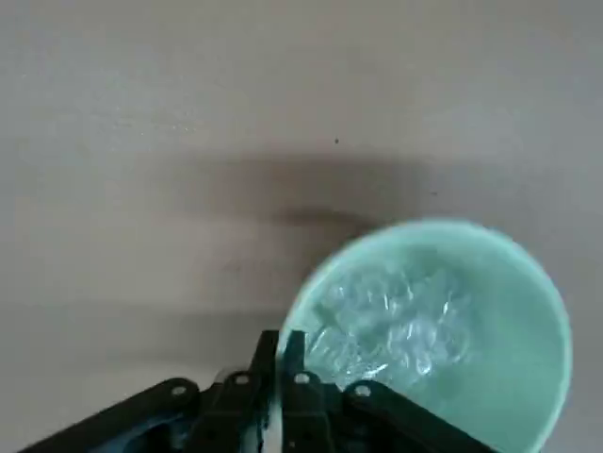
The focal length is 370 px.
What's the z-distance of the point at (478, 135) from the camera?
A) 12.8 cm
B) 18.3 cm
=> B
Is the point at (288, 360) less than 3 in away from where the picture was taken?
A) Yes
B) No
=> B
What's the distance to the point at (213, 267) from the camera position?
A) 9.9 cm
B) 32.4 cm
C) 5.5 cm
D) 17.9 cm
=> D
